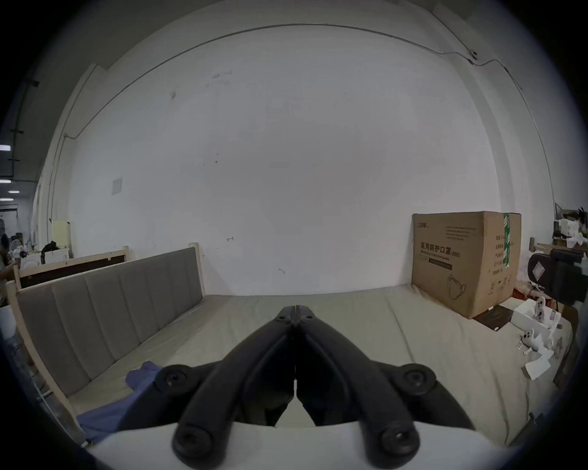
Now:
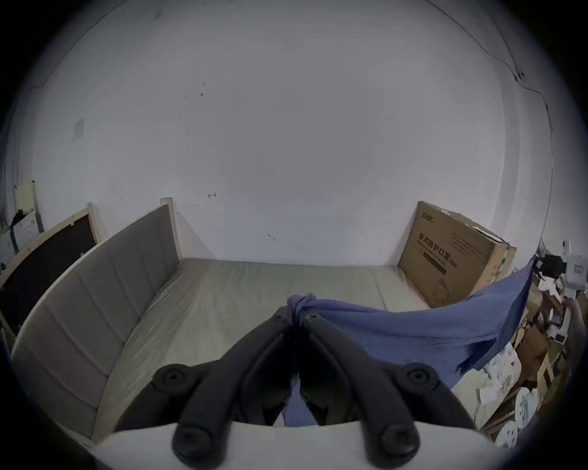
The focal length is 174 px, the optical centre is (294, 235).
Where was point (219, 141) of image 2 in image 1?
[233, 196]
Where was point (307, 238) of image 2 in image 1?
[313, 269]
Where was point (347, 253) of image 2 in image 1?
[355, 278]
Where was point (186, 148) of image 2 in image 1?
[208, 203]
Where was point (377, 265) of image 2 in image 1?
[389, 286]
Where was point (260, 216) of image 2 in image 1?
[270, 253]
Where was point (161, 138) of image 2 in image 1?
[188, 196]
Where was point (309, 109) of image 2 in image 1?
[295, 161]
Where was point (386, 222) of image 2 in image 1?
[385, 242]
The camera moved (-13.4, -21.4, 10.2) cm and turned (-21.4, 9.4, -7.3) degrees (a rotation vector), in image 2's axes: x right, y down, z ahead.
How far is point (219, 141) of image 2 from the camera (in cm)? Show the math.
Match in image 1: (233, 196)
Lens distortion: too large to triangulate
Depth ≈ 72.4 cm
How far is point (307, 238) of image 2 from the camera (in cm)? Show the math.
Match in image 1: (313, 269)
Lens distortion: small
Corrected for the turn = (313, 269) rotated by (21.4, -9.4, 7.3) degrees = (284, 204)
Parallax in y = 204 − 238 = -34 px
Pixels from centre = 204 − 235 = -31 px
Depth = (focal length × move down − pixels from centre × move ahead) ÷ parallax = (174 × (-21.4) − (-31) × 10.2) ÷ (-34) = (-3723.6 − (-316.2)) ÷ (-34) = -3407.4 ÷ (-34) = 100.2 cm
